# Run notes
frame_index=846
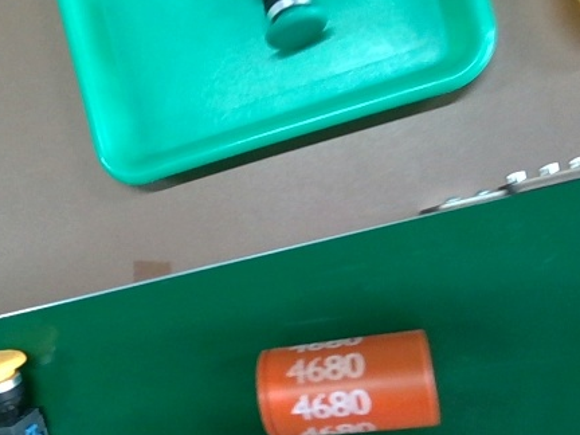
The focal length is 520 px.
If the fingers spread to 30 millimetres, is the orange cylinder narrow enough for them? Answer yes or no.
No.
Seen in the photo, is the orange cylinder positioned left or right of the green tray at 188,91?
Right.
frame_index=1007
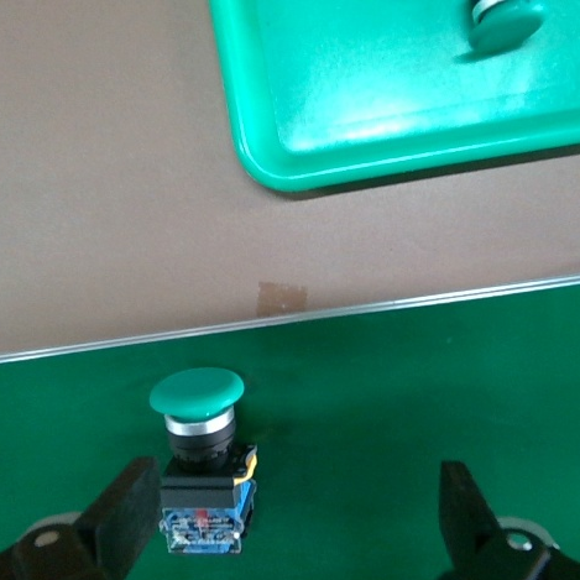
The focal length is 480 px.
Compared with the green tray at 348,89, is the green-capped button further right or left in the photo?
Left.
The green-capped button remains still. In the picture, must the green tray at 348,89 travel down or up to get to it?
Down.
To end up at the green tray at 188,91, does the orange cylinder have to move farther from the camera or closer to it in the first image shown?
Farther.
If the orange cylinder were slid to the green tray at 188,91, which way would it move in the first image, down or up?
Up.
